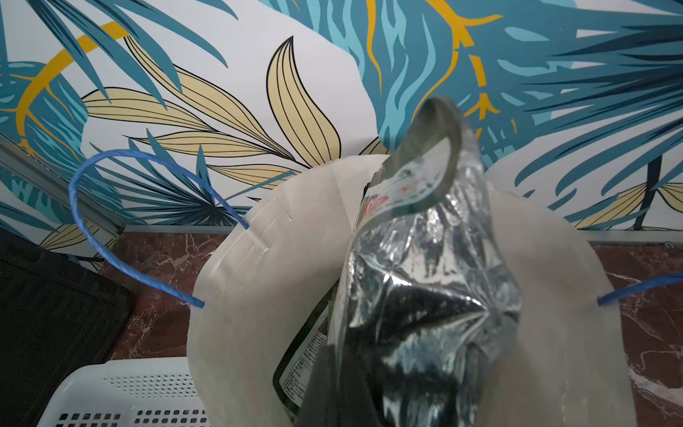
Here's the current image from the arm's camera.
Query: Estimate the distance that separates pixel column 152, row 347 and pixel column 117, row 51. I need it in centimeters. Format: JSON
Result: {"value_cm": 44.2}
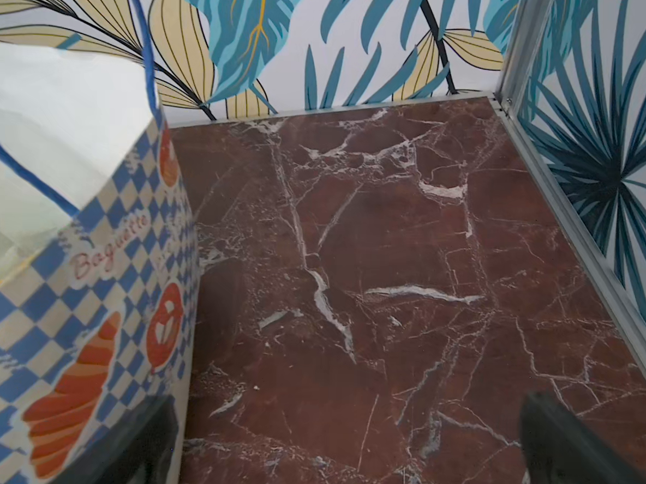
Query: Estimate the distance that separates pixel column 139, row 439 and pixel column 147, row 373. I need it in centimeters. Format: JSON
Result: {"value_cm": 17.5}
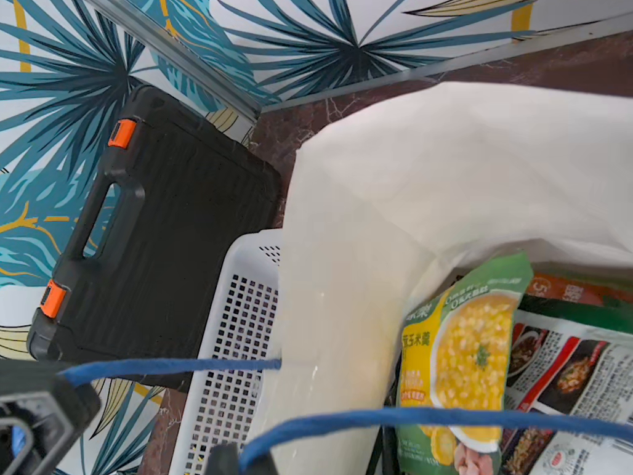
Query: Estimate the distance that separates pixel column 250, row 236 and pixel column 184, row 144. I need it in centimeters. Format: JSON
Result: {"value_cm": 15.4}
